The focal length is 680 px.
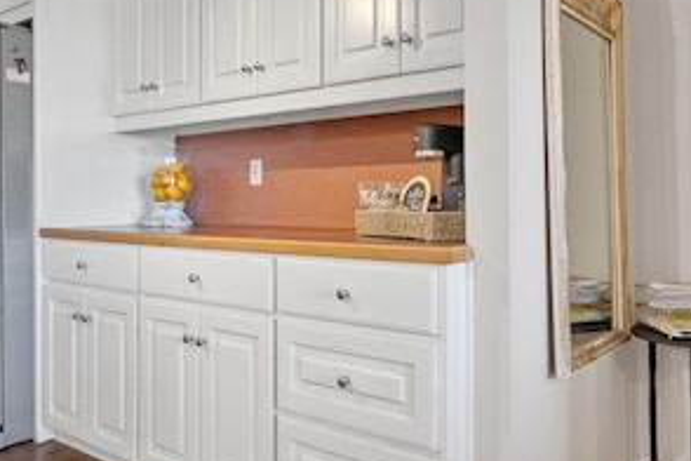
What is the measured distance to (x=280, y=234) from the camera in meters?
2.50

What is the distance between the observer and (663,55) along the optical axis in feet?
7.36

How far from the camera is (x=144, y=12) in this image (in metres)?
3.20

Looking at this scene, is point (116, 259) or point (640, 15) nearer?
point (640, 15)

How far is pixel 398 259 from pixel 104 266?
4.86 feet

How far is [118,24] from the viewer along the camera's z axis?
11.0 feet

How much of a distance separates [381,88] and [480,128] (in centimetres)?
67

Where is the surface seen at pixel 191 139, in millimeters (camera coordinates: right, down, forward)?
(-754, -459, 3632)

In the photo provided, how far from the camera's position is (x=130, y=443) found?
8.74 ft

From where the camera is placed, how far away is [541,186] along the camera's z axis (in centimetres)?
175

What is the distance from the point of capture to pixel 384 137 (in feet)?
8.85

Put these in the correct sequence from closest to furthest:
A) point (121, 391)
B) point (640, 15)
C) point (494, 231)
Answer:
point (494, 231) < point (640, 15) < point (121, 391)

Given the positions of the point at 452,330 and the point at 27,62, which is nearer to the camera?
the point at 452,330

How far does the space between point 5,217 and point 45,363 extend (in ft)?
2.11

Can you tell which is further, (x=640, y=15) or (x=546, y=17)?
(x=640, y=15)

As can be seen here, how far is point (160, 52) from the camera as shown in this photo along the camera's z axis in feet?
10.2

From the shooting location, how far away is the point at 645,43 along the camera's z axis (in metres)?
2.29

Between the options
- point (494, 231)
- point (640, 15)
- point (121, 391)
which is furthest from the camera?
point (121, 391)

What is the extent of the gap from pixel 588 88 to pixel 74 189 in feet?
7.76

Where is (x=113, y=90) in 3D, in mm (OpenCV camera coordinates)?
(-1047, -650, 3382)

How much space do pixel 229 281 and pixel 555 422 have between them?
1096 millimetres

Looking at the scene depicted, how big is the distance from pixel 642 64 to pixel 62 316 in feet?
8.30

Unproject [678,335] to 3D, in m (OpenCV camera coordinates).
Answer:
(0.99, 0.31, 1.90)
